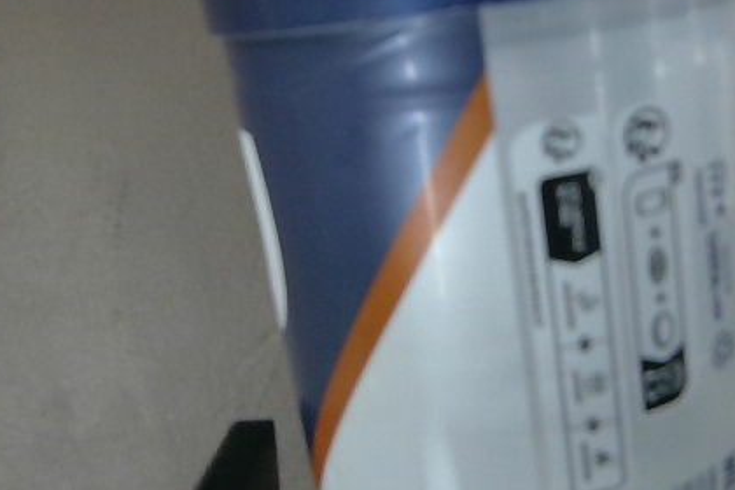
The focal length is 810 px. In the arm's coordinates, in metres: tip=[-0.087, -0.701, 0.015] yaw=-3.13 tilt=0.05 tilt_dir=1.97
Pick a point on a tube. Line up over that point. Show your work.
Tube: pixel (595, 247)
Spot straight below the gripper: (513, 402)
Error right in the image ≈ 0.004 m
Error up in the image ≈ 0.057 m
Image right, in the arm's axes = (cos(yaw), sin(yaw)) = (cos(-3.13), sin(-3.13)) = (-1.000, -0.012)
Image up, in the arm's axes = (-sin(yaw), cos(yaw)) = (0.012, -1.000)
Move = error right × image right + error up × image up = 0.004 × (-1.000, -0.012) + 0.057 × (0.012, -1.000) = (-0.003, -0.057) m
Target = tip + move = (-0.087, -0.701) + (-0.003, -0.057) = (-0.090, -0.758) m
Distance to move = √((-0.003)² + (-0.057)²) = 0.057 m
Lined up already (within 0.02 m)? 0.057 ≥ 0.02, so no
